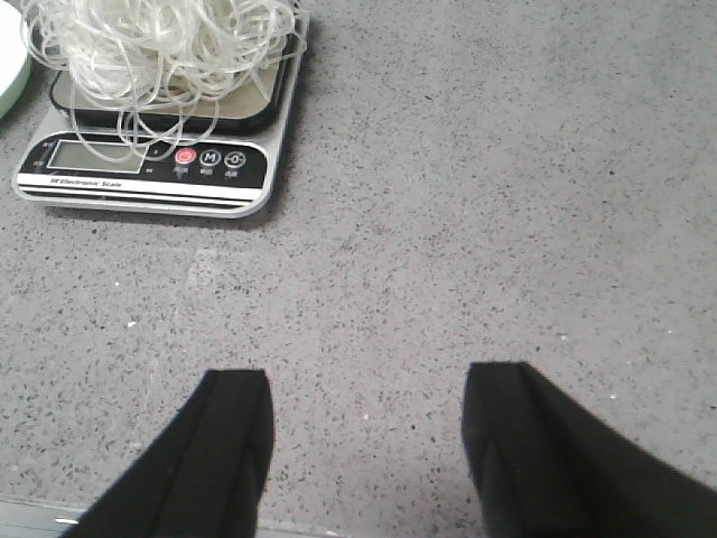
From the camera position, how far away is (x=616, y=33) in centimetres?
41.1

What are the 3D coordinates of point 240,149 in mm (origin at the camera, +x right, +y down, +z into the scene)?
(-67, -62, 323)

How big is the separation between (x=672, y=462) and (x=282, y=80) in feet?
0.95

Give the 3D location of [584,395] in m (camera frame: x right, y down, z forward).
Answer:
(0.108, 0.065, 0.261)

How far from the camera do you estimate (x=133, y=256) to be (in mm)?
309

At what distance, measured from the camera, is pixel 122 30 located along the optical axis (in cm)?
29.9

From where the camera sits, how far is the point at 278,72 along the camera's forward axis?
342 mm

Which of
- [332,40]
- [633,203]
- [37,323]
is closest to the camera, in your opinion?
[37,323]

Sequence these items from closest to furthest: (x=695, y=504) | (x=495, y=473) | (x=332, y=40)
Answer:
1. (x=695, y=504)
2. (x=495, y=473)
3. (x=332, y=40)

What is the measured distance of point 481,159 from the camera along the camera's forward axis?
1.131ft

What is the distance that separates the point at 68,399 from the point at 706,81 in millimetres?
436

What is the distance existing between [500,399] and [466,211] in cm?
23.5

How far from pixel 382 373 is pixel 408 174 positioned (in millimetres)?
130

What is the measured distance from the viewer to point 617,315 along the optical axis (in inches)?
11.16

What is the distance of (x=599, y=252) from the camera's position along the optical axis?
30.5 centimetres

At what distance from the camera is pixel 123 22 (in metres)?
0.29

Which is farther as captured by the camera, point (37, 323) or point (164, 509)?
point (37, 323)

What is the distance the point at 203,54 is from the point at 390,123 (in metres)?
0.12

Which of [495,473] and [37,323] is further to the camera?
[37,323]

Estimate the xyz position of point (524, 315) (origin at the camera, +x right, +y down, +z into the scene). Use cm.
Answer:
(8.7, 3.1, 28.5)

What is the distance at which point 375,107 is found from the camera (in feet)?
1.22

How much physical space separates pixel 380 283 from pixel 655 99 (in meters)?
0.23

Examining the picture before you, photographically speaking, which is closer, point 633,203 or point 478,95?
point 633,203
